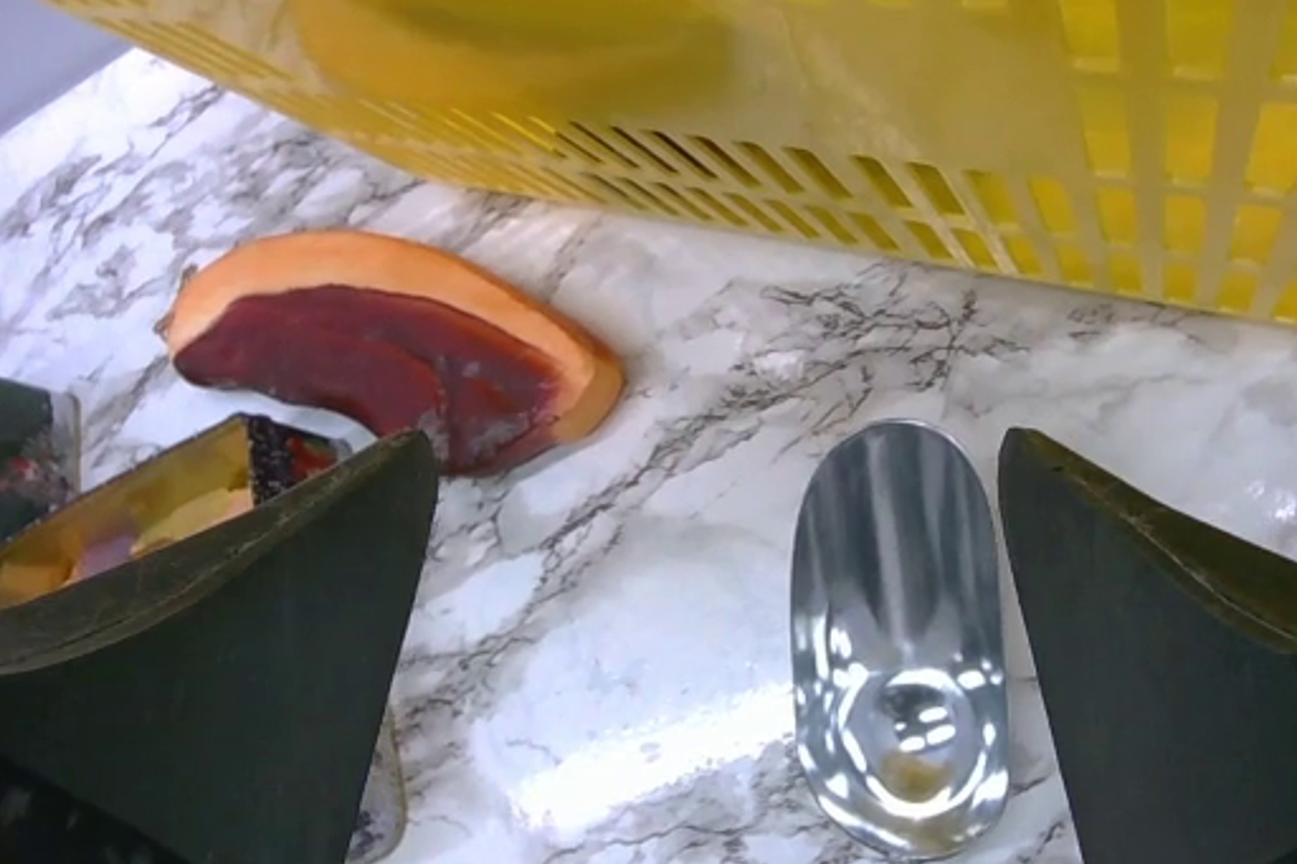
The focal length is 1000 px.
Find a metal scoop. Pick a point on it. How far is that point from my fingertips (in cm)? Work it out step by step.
Where the fingertips would meet: at (710, 456), depth ~ 14.9 cm
Metal scoop: at (892, 578), depth ~ 26.8 cm
Ahead = object depth - fingertip depth = 26.8 - 14.9 = 11.9 cm
Right of the fingertips ~ 4.4 cm
Down from the fingertips ~ 4.9 cm
Straight-line distance = sqrt(ahead**2 + right**2 + down**2) = sqrt(11.9**2 + 4.4**2 + 4.9**2) = 13.6 cm
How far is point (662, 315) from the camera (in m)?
0.385
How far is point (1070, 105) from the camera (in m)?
0.178
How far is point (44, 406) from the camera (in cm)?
49.8
